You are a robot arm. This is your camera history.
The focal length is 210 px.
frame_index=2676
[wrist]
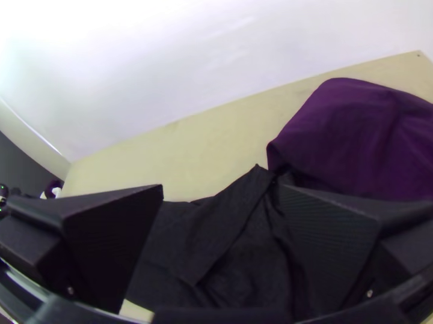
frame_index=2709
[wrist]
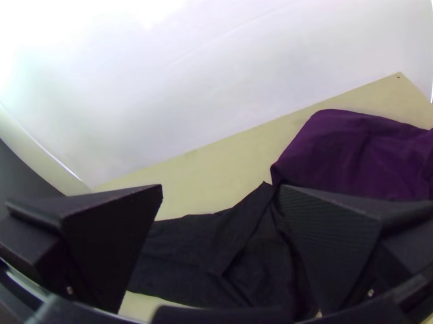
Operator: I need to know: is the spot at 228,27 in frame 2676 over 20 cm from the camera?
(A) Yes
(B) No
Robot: A
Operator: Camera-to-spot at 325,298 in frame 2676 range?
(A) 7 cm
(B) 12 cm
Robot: A
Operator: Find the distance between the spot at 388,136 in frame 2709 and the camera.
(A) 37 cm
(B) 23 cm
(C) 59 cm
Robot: B
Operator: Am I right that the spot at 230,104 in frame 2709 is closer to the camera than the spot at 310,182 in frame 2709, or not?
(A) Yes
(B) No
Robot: B
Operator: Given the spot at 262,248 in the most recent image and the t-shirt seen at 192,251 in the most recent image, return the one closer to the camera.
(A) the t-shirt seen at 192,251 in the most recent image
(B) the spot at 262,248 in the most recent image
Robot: B
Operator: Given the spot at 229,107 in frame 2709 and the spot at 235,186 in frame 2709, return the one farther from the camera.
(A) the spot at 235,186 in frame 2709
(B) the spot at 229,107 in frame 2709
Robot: B
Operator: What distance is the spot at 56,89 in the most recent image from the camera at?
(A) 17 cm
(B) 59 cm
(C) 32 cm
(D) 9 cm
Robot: B
